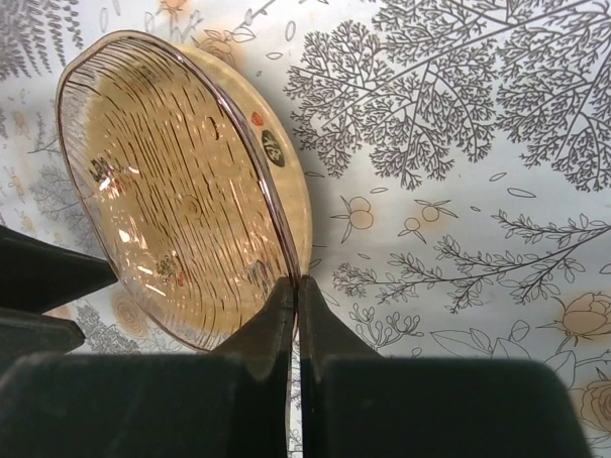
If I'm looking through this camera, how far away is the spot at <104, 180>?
221 mm
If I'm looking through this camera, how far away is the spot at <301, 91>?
168 mm
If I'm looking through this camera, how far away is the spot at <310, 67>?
163 mm
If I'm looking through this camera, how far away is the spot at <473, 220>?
151 mm
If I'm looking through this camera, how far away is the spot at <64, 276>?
234 mm
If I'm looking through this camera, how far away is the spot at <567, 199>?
134 mm
